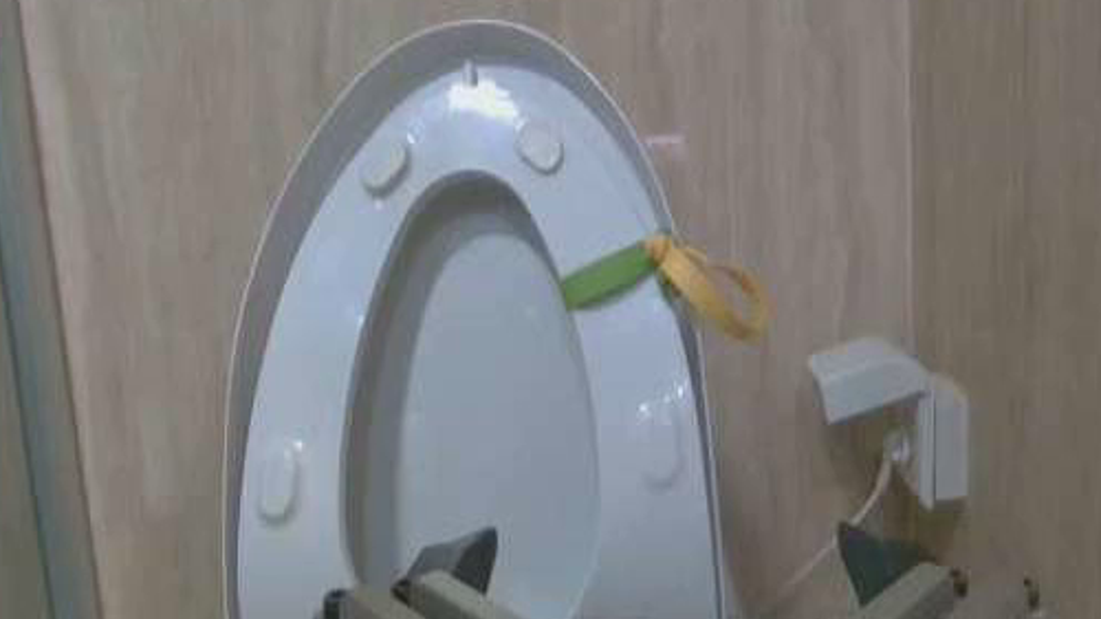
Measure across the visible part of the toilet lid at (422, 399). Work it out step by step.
Real size ≈ 37.2 cm
Edges: (228, 414), (700, 378)
Size in the image = √((700 − 228)² + (414 − 378)²) = 473 px
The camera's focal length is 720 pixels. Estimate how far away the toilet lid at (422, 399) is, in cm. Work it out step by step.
Depth = focal length × real size ÷ size in the image = 720 × 37.2 ÷ 473 = 56.6 cm
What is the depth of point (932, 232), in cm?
84.0
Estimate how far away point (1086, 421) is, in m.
0.566
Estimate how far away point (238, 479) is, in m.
0.554
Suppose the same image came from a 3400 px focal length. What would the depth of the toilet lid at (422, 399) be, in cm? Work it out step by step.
Depth = focal length × real size ÷ size in the image = 3400 × 37.2 ÷ 473 = 267.4 cm
